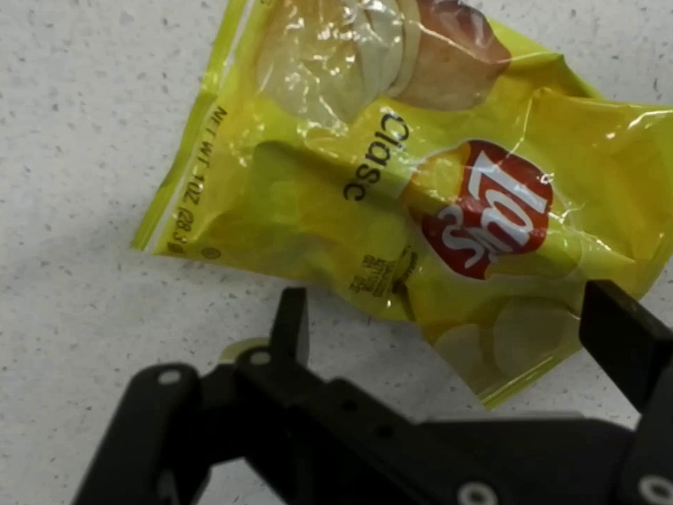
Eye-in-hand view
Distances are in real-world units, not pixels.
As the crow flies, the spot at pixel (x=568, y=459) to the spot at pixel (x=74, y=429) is 207 millimeters.
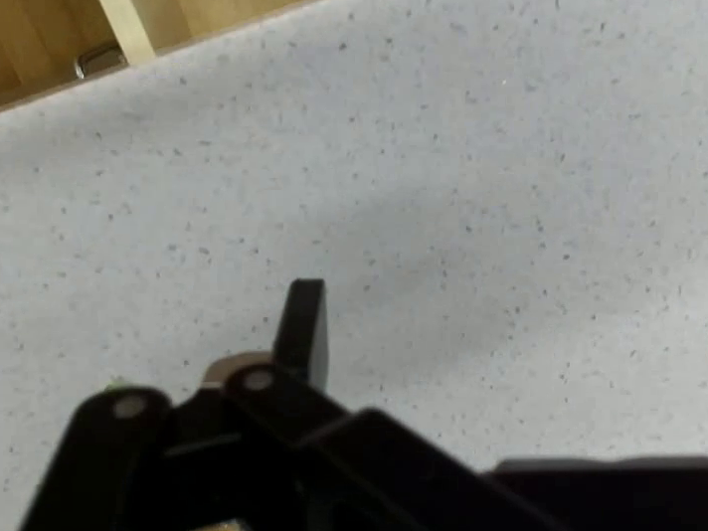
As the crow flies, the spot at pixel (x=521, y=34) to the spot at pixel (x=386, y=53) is 50 millimeters.
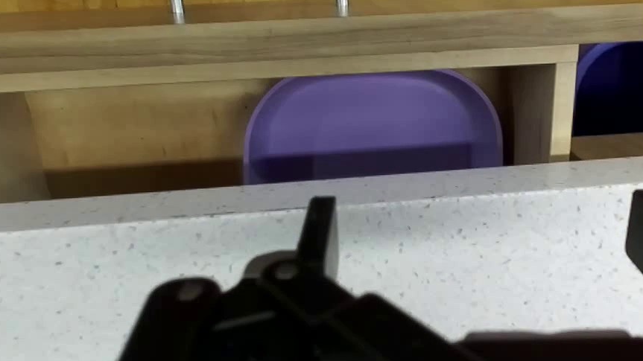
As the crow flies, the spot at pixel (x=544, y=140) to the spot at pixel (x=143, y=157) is 283 millimeters.
